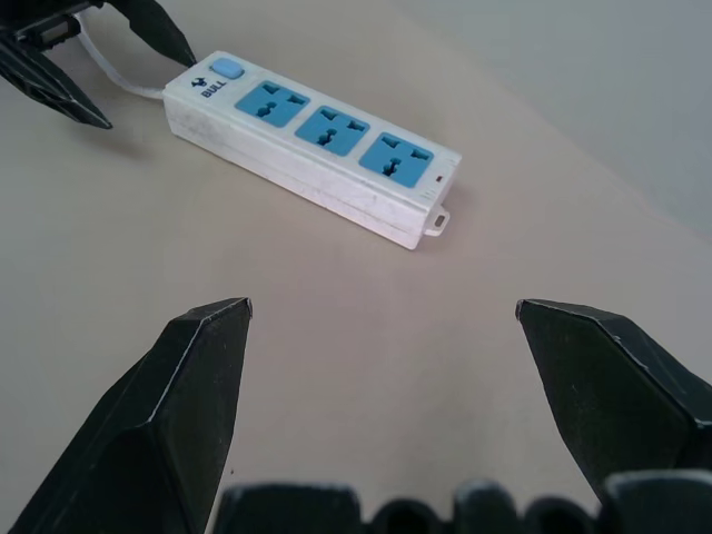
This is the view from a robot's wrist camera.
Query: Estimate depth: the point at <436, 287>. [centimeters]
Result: Around 23.4 centimeters.
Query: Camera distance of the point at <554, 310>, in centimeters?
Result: It's roughly 8.7 centimeters from the lens.
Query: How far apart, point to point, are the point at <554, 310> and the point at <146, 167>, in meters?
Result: I'd say 0.244 meters.
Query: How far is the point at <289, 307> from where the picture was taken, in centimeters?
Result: Maybe 21.5 centimeters.
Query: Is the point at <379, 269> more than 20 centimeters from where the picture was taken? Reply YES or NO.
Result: YES.
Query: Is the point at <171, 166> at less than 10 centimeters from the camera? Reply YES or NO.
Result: NO.
